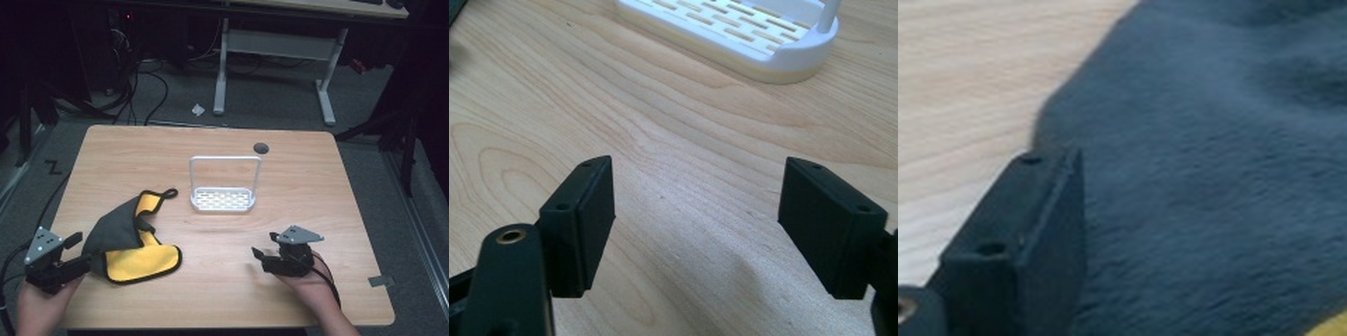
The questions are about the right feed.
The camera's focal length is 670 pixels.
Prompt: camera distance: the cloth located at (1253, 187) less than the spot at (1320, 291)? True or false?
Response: False.

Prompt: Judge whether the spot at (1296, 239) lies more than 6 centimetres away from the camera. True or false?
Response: True.

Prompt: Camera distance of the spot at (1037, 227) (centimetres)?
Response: 7.9 centimetres.

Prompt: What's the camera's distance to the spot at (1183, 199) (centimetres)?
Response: 15.0 centimetres.

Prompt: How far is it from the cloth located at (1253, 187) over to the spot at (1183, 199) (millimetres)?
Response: 16 millimetres.

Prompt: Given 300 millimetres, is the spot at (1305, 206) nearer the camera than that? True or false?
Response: True.

